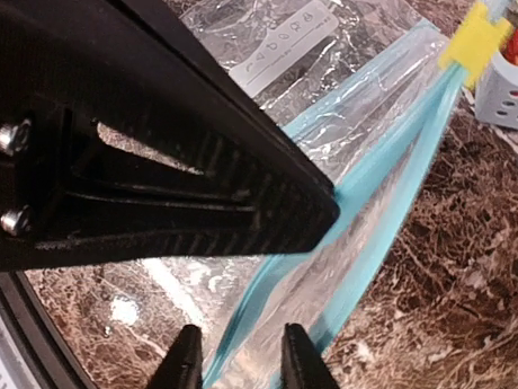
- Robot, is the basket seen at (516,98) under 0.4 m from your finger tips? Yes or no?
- Yes.
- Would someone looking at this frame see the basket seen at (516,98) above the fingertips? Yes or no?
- Yes.
